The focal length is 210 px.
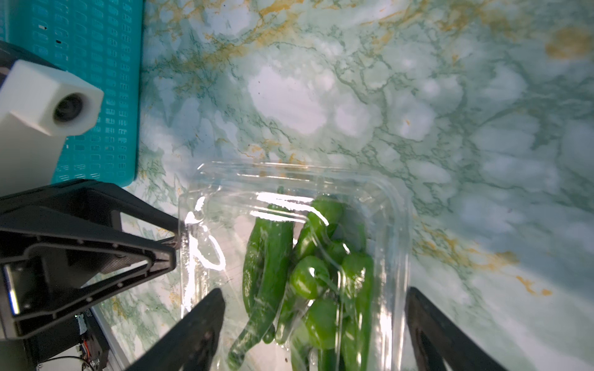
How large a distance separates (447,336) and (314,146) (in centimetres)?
12.2

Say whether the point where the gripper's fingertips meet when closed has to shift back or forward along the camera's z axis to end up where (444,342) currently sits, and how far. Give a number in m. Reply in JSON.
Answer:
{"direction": "back", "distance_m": 0.028}

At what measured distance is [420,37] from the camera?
0.124 metres

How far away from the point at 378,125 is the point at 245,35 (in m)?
0.143

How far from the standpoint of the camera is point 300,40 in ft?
0.525

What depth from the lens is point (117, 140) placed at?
26.6 centimetres

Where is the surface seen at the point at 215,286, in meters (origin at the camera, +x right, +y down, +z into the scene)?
(-0.093, 0.099, 0.210)

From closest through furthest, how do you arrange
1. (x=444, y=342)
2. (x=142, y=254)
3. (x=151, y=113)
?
(x=444, y=342) < (x=142, y=254) < (x=151, y=113)

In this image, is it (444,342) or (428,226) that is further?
(428,226)

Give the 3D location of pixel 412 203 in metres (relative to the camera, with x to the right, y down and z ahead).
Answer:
(0.066, 0.013, 0.129)

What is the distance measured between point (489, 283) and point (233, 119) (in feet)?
0.705

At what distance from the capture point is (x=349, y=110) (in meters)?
0.145

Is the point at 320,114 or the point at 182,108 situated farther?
the point at 182,108

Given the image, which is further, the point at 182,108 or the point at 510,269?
the point at 182,108

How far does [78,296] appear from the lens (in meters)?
0.124

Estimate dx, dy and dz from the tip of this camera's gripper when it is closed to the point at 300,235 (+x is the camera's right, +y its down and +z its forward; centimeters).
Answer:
(-0.5, -1.9, 3.9)

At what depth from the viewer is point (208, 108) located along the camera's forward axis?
0.687ft

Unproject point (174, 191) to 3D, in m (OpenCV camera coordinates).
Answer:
(-0.154, 0.010, 0.240)

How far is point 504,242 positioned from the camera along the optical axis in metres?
0.111

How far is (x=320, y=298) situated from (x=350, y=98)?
121 mm

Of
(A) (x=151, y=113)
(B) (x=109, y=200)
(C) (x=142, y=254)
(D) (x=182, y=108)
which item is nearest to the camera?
(C) (x=142, y=254)

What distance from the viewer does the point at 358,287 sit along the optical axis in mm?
113

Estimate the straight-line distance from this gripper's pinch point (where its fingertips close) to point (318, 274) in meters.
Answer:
0.023

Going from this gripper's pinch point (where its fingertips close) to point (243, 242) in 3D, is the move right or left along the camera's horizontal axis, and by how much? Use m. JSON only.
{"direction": "left", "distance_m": 0.059}

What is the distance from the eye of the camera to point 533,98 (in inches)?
4.06

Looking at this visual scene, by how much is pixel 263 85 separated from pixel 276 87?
0.56 inches
